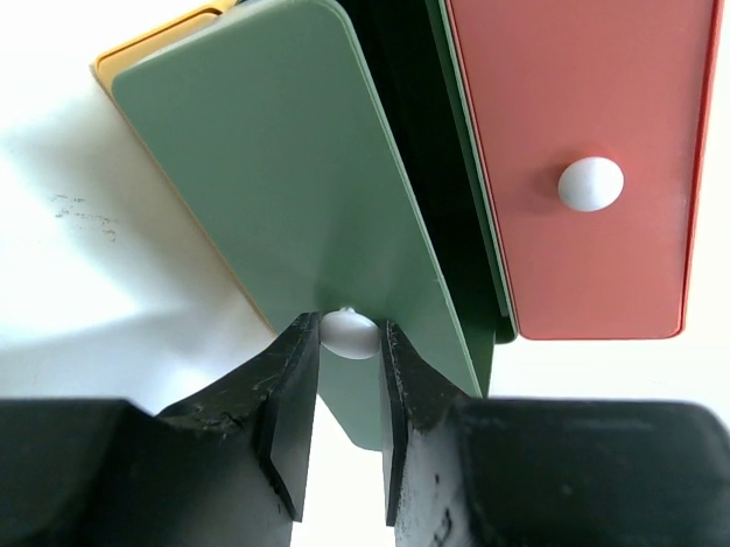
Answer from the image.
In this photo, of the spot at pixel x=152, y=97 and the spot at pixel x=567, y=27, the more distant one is the spot at pixel x=567, y=27.
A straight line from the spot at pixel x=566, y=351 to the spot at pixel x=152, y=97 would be 67cm long.
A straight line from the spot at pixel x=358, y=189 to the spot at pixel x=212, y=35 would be 5cm long.
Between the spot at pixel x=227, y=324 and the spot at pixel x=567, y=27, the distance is 21cm.
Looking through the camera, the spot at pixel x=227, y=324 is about 26cm away.
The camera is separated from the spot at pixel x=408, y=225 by 12cm.
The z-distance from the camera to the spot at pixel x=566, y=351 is 66cm.
